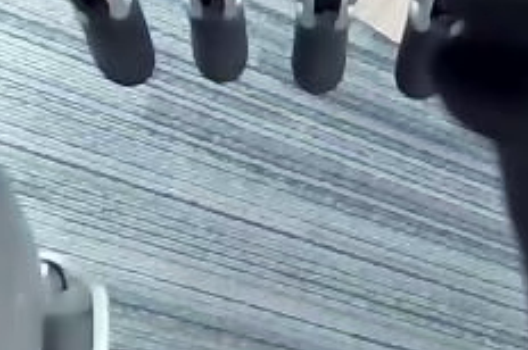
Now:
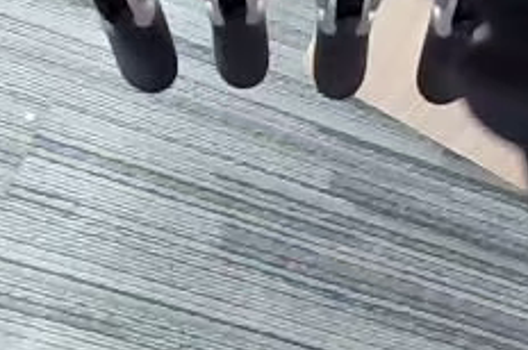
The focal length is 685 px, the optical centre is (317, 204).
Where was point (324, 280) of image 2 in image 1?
[248, 154]
